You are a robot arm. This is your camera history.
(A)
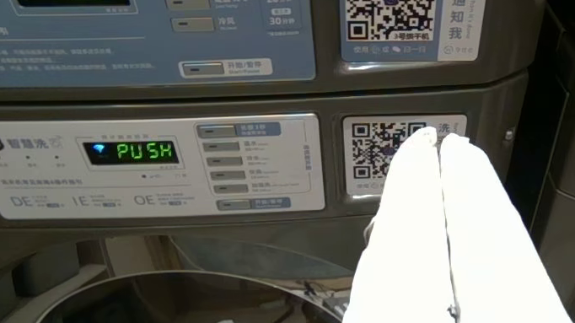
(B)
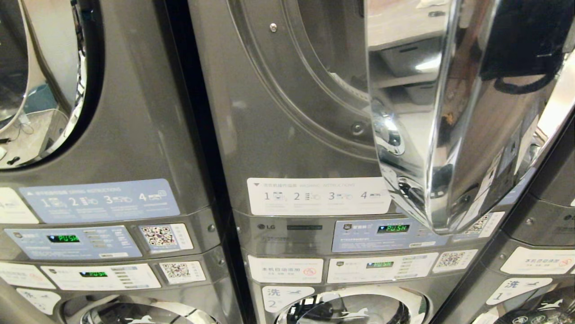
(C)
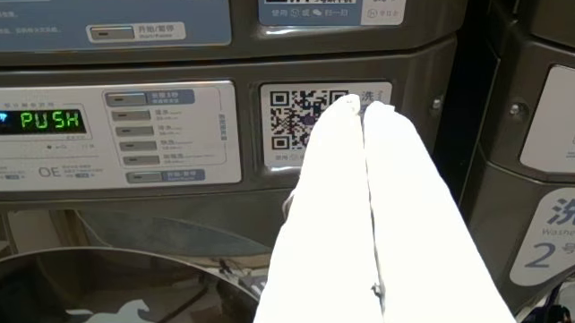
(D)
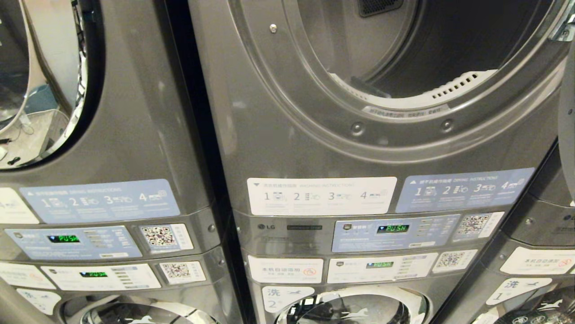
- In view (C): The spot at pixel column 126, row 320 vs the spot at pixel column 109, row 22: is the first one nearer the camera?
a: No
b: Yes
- a: No
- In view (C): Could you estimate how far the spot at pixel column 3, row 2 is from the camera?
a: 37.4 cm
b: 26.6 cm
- a: 37.4 cm
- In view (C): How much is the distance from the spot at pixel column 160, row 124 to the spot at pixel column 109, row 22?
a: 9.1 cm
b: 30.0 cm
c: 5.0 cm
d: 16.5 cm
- a: 9.1 cm
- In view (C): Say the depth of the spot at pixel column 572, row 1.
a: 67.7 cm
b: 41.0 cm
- b: 41.0 cm
